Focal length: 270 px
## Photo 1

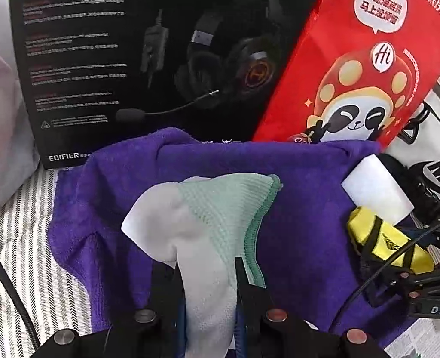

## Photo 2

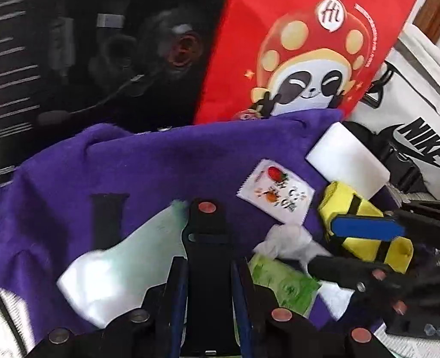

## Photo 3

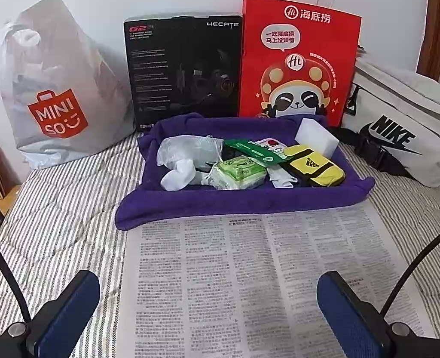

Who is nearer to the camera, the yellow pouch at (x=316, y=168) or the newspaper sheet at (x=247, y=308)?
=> The newspaper sheet
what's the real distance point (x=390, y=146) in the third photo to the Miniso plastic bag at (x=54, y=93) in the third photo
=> 62.3cm
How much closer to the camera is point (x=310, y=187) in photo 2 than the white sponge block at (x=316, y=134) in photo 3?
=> 19.5cm
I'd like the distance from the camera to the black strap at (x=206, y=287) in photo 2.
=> 11.4cm
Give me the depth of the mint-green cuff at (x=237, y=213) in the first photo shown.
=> 12.2cm
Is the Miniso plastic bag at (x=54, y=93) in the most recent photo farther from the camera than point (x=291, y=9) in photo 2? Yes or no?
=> Yes
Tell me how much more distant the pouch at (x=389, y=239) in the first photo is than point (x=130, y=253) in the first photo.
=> 3.3cm
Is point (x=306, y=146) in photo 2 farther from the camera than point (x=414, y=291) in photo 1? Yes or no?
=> Yes
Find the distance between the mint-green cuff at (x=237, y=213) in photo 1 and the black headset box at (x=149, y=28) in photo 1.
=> 12.8cm
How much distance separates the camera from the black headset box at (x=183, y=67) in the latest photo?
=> 45.5cm
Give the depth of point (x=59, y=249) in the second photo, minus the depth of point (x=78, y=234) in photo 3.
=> -18.1cm
